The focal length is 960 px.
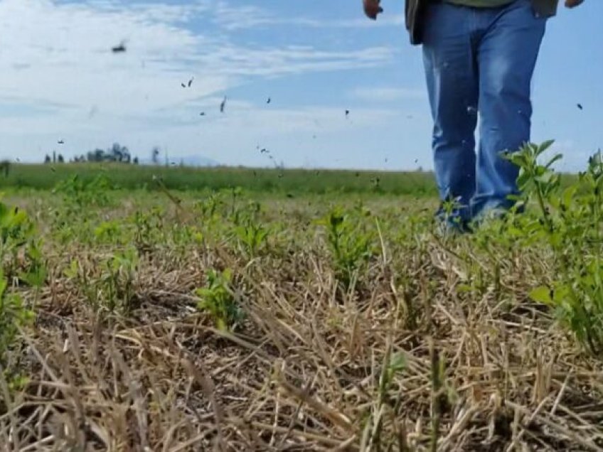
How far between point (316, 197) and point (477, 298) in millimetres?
8136

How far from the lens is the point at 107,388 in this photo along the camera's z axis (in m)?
1.69

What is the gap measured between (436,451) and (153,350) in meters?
0.70

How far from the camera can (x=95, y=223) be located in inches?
190

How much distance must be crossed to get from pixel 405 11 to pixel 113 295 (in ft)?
11.3

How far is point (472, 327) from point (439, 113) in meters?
3.39

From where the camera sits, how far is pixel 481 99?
4902 mm

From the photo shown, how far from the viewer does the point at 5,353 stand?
6.15 feet

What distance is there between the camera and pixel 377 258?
2.92m

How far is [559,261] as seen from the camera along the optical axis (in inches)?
90.3

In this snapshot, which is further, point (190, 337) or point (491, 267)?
point (491, 267)

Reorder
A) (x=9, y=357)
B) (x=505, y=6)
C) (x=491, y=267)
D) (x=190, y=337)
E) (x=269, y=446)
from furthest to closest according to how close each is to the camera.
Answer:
(x=505, y=6) → (x=491, y=267) → (x=190, y=337) → (x=9, y=357) → (x=269, y=446)

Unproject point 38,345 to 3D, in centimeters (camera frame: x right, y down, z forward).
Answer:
(-54, 25, 197)

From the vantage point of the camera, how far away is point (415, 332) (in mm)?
2084

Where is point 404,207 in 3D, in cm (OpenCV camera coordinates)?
(80, -15, 749)

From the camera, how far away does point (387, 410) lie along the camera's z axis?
4.75 feet

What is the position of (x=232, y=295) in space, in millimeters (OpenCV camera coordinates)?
(-153, 155, 2137)

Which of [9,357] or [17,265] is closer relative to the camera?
[9,357]

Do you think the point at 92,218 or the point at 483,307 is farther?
the point at 92,218

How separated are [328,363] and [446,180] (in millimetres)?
3648

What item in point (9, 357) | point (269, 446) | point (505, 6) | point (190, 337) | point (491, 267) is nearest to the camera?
point (269, 446)

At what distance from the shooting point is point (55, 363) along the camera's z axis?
6.14 feet

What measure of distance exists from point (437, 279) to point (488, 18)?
2542 millimetres
